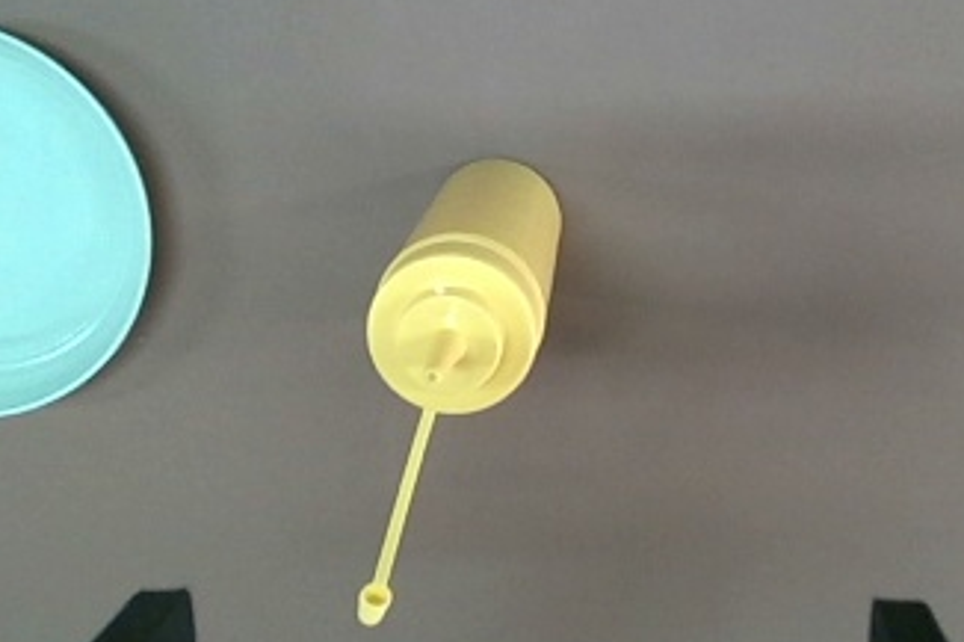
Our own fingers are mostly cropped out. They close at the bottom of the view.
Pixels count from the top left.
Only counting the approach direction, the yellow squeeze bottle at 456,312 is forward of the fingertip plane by 23.9 cm.
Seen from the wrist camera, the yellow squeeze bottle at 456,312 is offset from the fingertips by 4.4 cm to the left.
